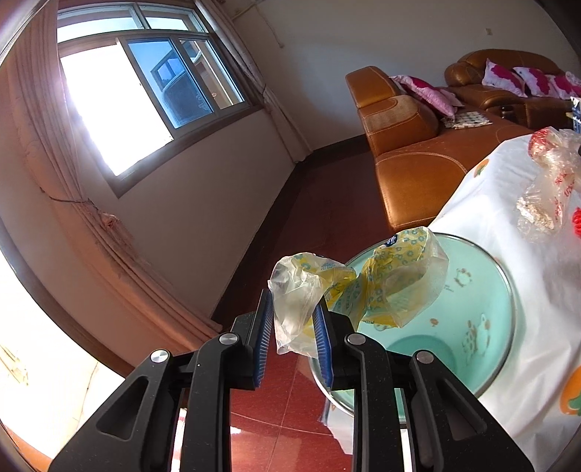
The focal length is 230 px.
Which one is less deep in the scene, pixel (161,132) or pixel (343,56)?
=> pixel (161,132)
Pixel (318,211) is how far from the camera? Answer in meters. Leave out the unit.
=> 1.75
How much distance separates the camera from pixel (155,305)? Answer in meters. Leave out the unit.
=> 0.72
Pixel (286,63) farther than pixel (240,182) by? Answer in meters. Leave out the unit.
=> 0.43
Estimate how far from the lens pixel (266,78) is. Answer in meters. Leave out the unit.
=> 2.15
